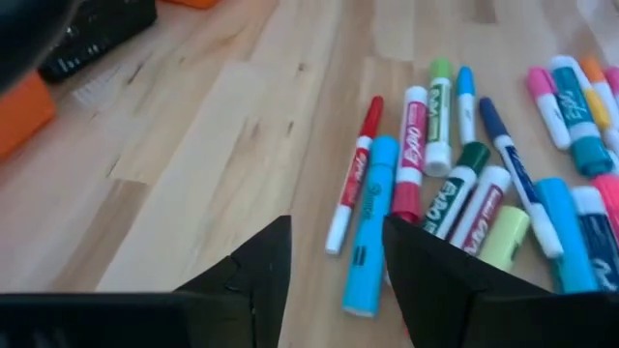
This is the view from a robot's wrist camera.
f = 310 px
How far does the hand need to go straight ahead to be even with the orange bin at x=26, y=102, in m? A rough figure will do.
Something like 0.14 m.
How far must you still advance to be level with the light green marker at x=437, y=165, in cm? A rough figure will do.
The light green marker at x=437, y=165 is 10 cm ahead.
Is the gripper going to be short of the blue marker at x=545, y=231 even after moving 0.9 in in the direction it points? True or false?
true
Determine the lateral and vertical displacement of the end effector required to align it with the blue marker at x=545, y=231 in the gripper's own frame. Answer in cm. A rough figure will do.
Go 12 cm right and 3 cm down.
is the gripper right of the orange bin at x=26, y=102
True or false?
true
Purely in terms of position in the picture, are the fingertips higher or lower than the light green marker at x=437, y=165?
The fingertips are lower in the picture.
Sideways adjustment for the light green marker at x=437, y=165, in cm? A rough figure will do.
Looks like 7 cm right.
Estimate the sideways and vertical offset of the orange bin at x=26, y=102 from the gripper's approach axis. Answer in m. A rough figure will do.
Move the gripper 0.23 m left and 0.03 m up.
